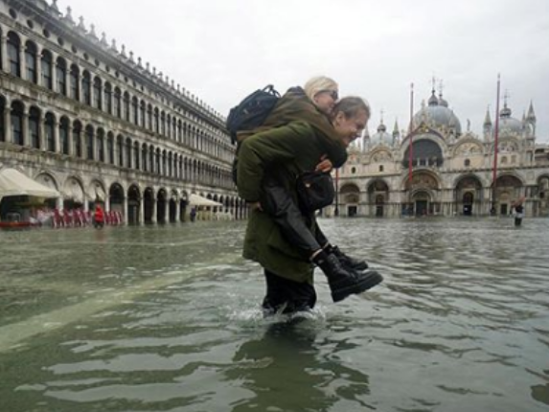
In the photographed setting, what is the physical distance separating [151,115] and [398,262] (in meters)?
33.5

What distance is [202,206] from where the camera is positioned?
4491cm

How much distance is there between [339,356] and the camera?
247 centimetres

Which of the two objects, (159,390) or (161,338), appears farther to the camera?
(161,338)

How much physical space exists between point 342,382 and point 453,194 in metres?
74.5

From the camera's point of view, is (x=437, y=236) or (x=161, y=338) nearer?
(x=161, y=338)

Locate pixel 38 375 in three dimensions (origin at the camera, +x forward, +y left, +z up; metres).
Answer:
(2.23, 1.29, -0.92)

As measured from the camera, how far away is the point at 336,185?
78.8 m

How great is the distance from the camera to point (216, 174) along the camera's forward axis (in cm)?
5157

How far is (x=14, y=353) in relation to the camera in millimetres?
2563

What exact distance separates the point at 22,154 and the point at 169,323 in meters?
23.0

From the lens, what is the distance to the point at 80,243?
34.9 feet

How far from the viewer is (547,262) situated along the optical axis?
6750 mm

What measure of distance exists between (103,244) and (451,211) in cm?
6745

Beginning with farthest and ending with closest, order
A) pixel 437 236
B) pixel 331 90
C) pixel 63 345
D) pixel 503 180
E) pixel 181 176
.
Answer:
pixel 503 180 → pixel 181 176 → pixel 437 236 → pixel 331 90 → pixel 63 345

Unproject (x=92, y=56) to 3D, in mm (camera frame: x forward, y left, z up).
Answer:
(28510, 12743, 10501)

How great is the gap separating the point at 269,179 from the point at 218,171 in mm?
50019

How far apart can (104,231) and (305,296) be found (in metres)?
15.9

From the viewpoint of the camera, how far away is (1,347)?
2670 millimetres

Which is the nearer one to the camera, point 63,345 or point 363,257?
point 63,345

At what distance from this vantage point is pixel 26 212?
2150cm

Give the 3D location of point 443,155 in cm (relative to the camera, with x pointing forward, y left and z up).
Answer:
(7145, -2982, 890)

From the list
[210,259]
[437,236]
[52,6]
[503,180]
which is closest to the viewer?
[210,259]
